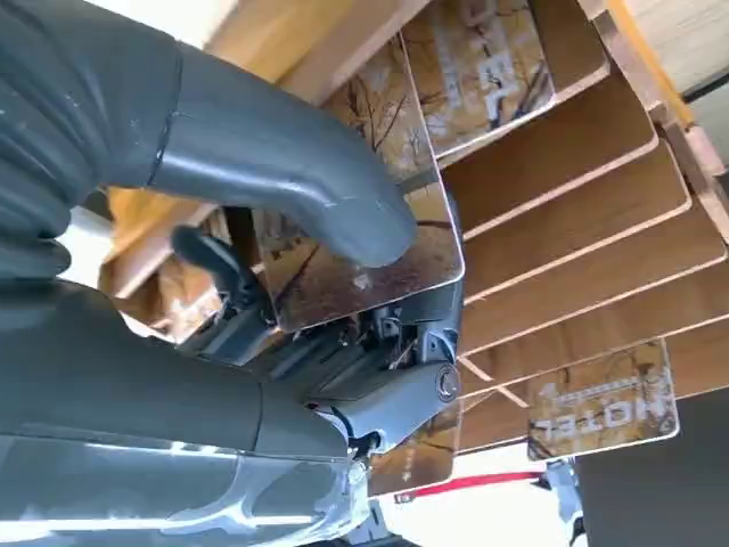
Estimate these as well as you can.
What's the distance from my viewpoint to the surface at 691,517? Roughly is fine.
It's roughly 193 mm from the lens.

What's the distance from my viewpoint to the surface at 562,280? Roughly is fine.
It's roughly 187 mm from the lens.

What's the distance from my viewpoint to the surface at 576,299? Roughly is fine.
It's roughly 182 mm from the lens.

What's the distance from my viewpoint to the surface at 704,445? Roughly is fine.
It's roughly 205 mm from the lens.

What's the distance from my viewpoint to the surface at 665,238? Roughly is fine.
It's roughly 165 mm from the lens.

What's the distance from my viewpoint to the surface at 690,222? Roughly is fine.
It's roughly 160 mm from the lens.

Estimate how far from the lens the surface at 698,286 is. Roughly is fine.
I'd estimate 182 mm.

